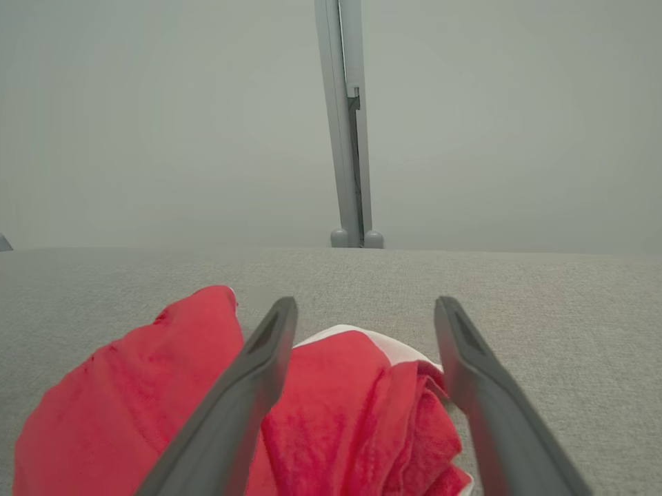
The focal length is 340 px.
I'd like to know which is nearer the camera: the surface at (268, 371) or the surface at (611, 365).
Answer:
the surface at (268, 371)
nearer the camera? the surface at (177, 377) or the surface at (348, 207)
Answer:
the surface at (177, 377)
How far from the surface at (405, 53) is the surface at (25, 139)? A rough figure will do. Say it as you would aloud.
Answer:
eighty-four centimetres
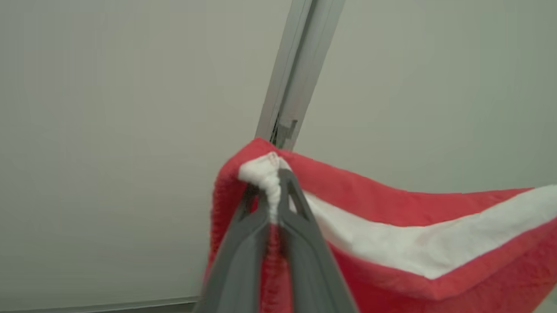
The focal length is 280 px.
I'd like to know which is nearer the camera: the surface at (320, 277) or the surface at (47, 195).
Answer:
the surface at (320, 277)
nearer the camera? the surface at (195, 35) or the surface at (434, 57)
Answer:
the surface at (195, 35)
How far from the surface at (434, 57) is the surface at (301, 230)? A rough figure will do. Say it as you would aloud.
Answer:
fifty-two centimetres
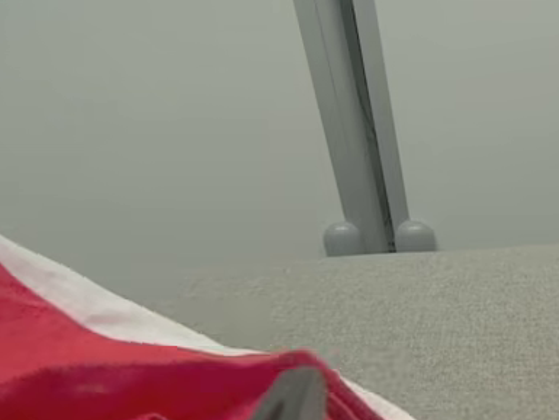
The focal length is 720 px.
I'd like to know which is nearer the camera: the surface at (421, 215) or the surface at (527, 21).
Answer:
the surface at (527, 21)
nearer the camera? the surface at (304, 73) or the surface at (156, 227)
Answer:
the surface at (304, 73)
How far from the surface at (156, 227) is the surface at (527, 21)? A rough figure will do. Say it as you would aloud.
Answer:
forty-two centimetres
